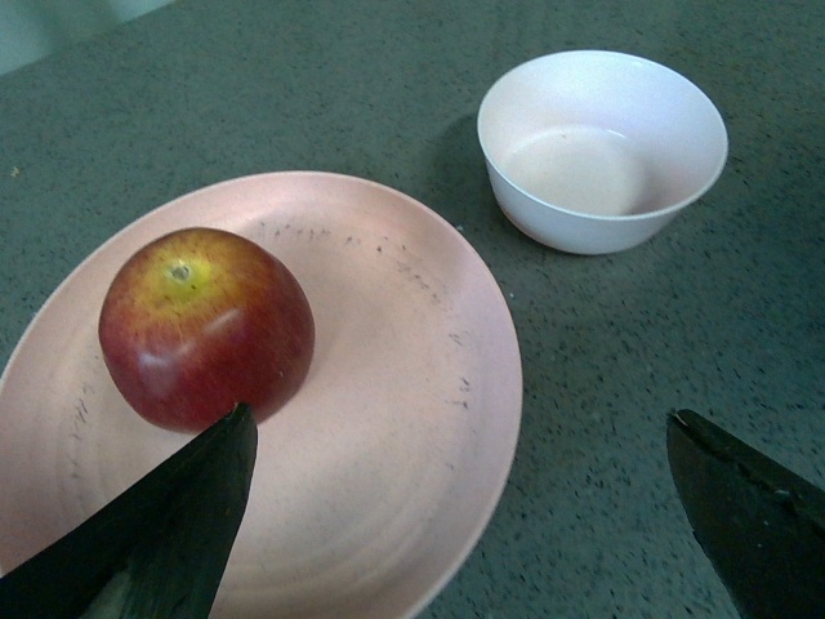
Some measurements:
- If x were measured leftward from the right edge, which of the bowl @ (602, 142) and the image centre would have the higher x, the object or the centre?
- The centre
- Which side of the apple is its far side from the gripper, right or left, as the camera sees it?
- Left
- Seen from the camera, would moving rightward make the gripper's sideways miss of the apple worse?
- Yes
